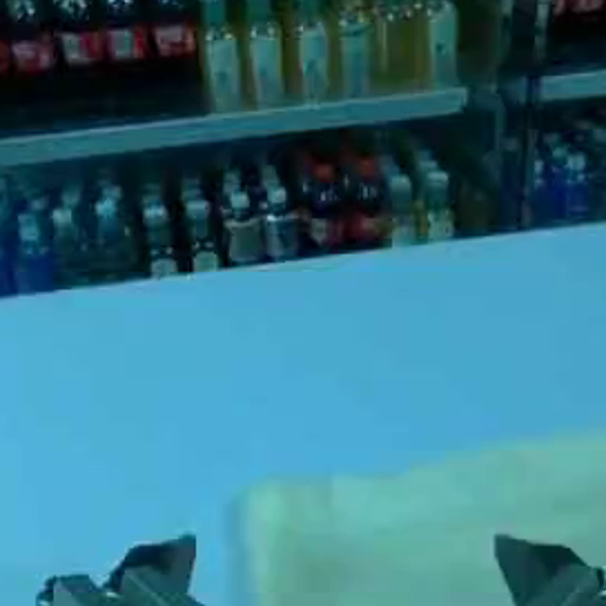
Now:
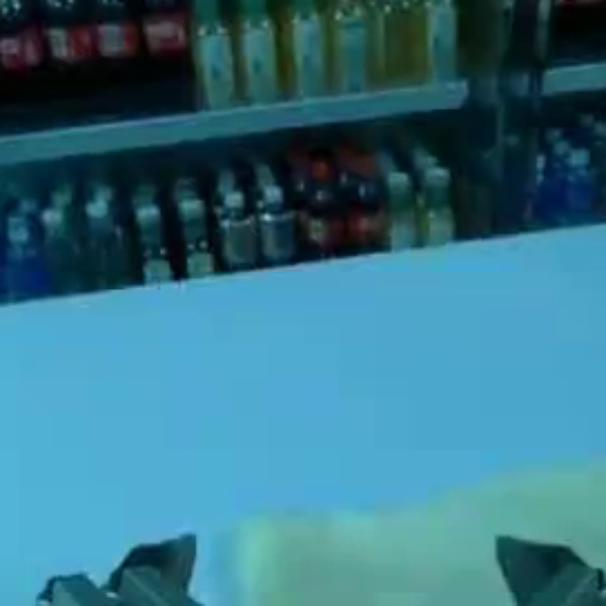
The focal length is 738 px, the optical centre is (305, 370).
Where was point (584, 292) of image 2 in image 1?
[556, 273]
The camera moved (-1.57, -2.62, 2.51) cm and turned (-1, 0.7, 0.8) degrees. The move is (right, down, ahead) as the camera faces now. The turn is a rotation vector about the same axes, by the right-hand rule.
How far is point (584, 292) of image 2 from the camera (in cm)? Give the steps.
Same point in image 1: (556, 273)
Lens distortion: small
Corrected for the turn = (556, 273) rotated by (1, -0.7, -0.8) degrees = (545, 257)
Shift in x = 545 − 584 = -39 px
Pixels from centre = 545 − 305 = 240 px
Depth = (focal length × move right − pixels from centre × move ahead) ÷ shift = (738 × (-1.57) − 240 × 2.51) ÷ (-39) = (-1158.66 − 602.4) ÷ (-39) = -1761.06 ÷ (-39) = 45.2 cm
